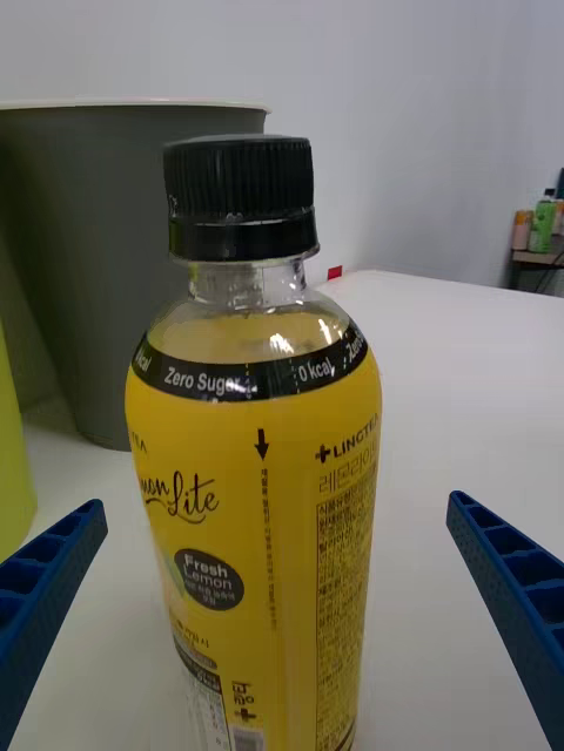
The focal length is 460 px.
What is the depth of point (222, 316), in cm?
9.6
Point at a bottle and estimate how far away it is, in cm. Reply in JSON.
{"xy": [252, 493], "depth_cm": 9.3}
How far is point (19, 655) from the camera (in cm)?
9.1
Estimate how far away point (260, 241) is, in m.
0.088
